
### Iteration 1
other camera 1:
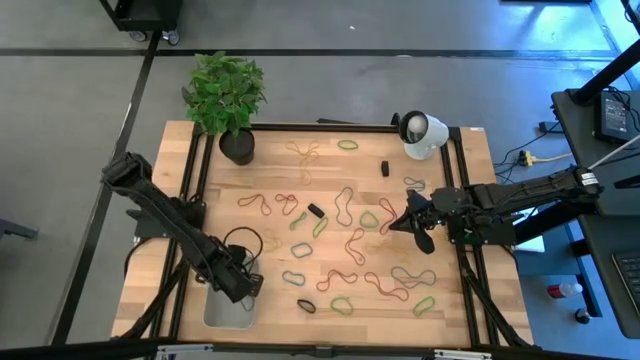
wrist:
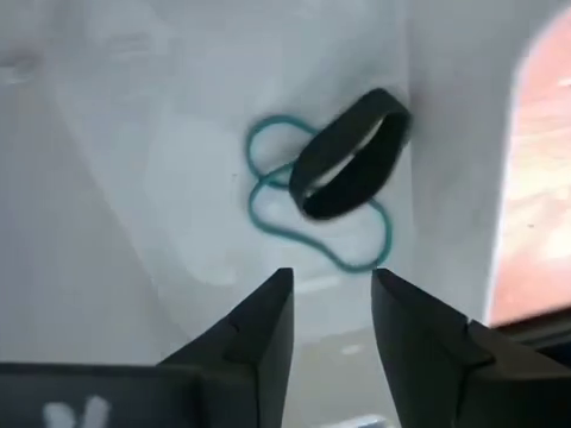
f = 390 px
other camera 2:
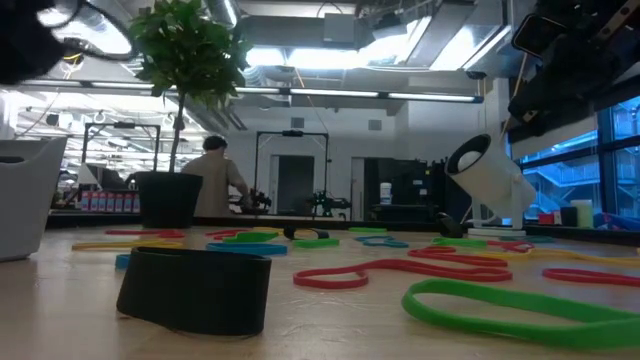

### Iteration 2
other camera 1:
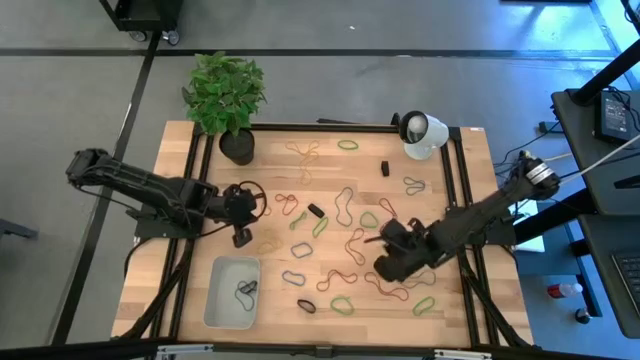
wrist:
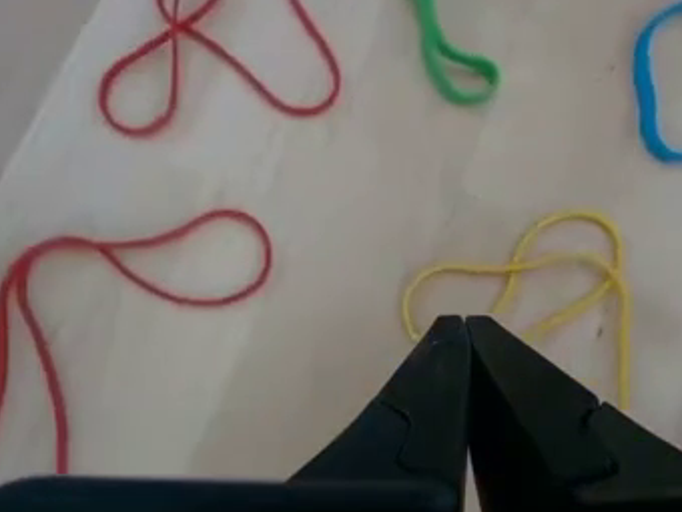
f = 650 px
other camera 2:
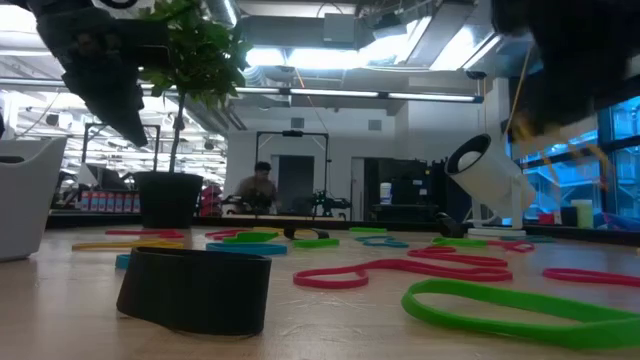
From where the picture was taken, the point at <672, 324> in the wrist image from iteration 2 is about 211 mm away.
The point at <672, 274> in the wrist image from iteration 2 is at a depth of 214 mm.
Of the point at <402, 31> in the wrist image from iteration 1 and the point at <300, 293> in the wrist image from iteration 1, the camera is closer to the point at <402, 31> in the wrist image from iteration 1.
